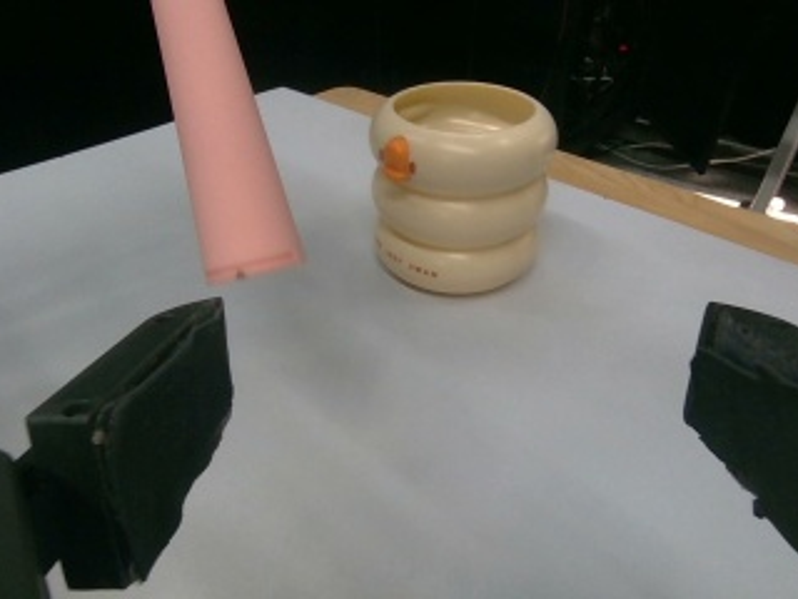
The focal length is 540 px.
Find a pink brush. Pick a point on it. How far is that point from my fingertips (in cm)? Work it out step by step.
Where the fingertips would meet: pixel (445, 330), depth ≈ 11.2 cm
Pink brush: pixel (248, 233), depth ≈ 14.1 cm
Forward = object depth - fingertip depth = 14.1 - 11.2 = 2.9 cm
Right of the fingertips ≈ -4.9 cm
Down from the fingertips ≈ -2.4 cm
Total distance = √(forward² + right² + down²) = √(2.9² + (-4.9)² + (-2.4)²) = 6.2 cm
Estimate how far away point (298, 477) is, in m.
0.229
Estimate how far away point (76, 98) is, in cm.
73.0
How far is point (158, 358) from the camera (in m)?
0.074
